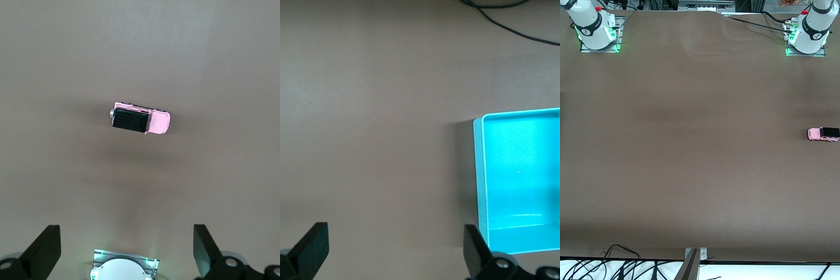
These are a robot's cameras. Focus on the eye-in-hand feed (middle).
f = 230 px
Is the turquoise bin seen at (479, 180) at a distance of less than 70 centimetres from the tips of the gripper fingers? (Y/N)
Y
